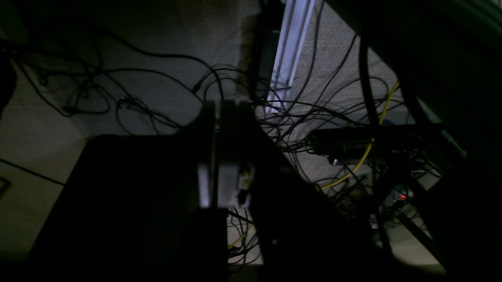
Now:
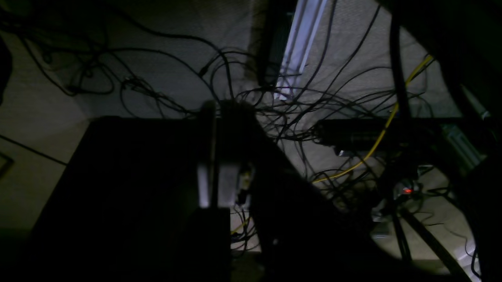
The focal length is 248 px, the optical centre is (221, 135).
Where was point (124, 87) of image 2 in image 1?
[120, 106]
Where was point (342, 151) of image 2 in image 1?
[336, 160]
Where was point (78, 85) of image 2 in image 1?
[75, 106]
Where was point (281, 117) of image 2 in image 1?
[274, 129]
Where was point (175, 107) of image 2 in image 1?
[169, 123]
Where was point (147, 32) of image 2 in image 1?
[141, 53]
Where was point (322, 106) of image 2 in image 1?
[314, 117]
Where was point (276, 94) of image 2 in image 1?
[267, 108]
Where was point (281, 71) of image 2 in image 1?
[271, 85]
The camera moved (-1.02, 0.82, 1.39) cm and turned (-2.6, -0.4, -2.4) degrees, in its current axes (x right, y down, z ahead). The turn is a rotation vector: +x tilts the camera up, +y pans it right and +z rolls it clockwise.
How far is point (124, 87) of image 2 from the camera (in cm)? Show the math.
Match in image 1: (120, 106)
Lens distortion: small
Without the rotation = (120, 106) rotated by (2.6, 0.4, 2.4) degrees = (123, 90)
Parallax in y = 90 - 87 = 3 px, too small to triangulate
Estimated depth ≈ 76.6 cm
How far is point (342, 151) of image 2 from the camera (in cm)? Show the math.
Match in image 1: (336, 160)
Lens distortion: small
Without the rotation = (336, 160) rotated by (2.6, 0.4, 2.4) degrees = (337, 154)
Parallax in x = 337 - 342 = -5 px, too small to triangulate
Estimated depth ≈ 85.6 cm
